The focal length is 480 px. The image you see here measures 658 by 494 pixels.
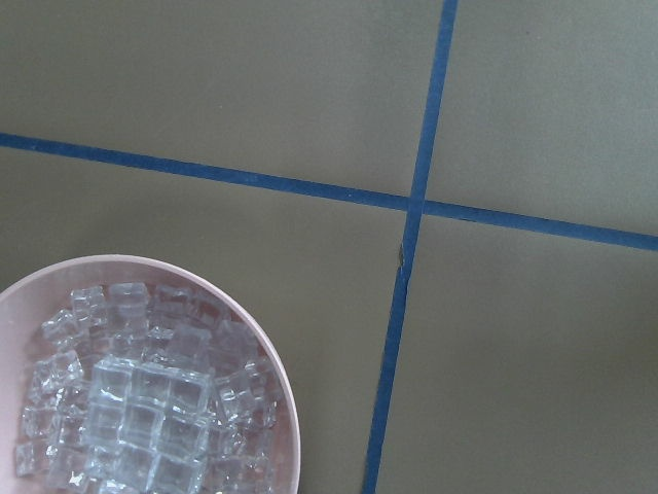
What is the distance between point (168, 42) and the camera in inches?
14.07

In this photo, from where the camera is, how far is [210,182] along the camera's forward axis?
35.0 centimetres

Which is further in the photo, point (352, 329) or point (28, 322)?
point (352, 329)

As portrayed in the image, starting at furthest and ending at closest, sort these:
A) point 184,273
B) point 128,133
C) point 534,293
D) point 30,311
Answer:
point 128,133 → point 534,293 → point 30,311 → point 184,273

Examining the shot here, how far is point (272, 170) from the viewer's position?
1.140ft

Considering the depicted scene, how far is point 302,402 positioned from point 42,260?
0.221 meters

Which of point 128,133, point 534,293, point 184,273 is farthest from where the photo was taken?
point 128,133

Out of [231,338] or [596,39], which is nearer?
[231,338]

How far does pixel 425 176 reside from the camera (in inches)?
13.38

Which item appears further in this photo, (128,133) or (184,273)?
(128,133)

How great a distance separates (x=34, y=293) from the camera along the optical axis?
0.883ft

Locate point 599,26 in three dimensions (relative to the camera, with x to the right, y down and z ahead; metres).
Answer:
(0.192, -0.156, 0.336)

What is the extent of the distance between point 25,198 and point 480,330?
1.150 ft

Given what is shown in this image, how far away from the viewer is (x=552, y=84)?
13.26 inches

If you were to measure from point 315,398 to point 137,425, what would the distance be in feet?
0.386

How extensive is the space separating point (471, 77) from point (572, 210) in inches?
4.63

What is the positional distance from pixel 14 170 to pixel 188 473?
0.852 ft

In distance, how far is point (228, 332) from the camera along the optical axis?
293 millimetres

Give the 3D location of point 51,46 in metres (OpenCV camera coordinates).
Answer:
(-0.214, -0.152, 0.363)

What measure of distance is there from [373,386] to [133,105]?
0.272m

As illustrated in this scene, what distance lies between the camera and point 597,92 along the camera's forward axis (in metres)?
0.334

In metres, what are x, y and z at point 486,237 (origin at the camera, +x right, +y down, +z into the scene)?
(0.110, -0.006, 0.335)

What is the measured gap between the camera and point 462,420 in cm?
33.1
